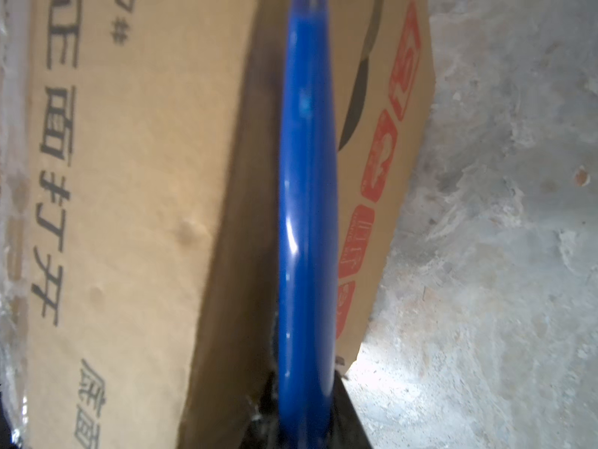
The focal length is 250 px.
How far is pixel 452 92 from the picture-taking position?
199 mm

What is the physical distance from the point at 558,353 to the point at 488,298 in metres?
0.049

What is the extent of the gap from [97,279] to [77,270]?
11mm

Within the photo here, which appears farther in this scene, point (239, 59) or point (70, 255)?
point (70, 255)

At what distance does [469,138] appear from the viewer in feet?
0.629

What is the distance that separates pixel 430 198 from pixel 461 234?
0.034 meters

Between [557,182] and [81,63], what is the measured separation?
0.818 ft

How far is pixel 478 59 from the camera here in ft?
0.630

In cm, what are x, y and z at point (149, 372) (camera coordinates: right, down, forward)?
(-3.7, 3.4, 6.0)

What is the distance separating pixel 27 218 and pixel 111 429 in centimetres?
7.4

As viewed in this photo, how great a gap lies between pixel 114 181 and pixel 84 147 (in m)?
0.017

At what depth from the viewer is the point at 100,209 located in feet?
0.225

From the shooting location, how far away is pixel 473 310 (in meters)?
0.185

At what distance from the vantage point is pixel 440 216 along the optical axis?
198 mm

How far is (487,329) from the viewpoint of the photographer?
181 mm

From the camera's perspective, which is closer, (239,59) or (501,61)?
(239,59)

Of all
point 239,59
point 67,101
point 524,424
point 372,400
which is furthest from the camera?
point 372,400

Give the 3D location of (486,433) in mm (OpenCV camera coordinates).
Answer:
(140, 146, 177)

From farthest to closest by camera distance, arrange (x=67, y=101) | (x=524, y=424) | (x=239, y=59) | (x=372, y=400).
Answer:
(x=372, y=400), (x=524, y=424), (x=67, y=101), (x=239, y=59)

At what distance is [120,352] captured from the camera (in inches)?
2.56

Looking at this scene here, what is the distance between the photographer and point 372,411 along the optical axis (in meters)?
0.216

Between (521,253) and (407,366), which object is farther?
(407,366)

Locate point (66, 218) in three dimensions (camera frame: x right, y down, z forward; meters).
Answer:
(-0.071, -0.002, 0.077)
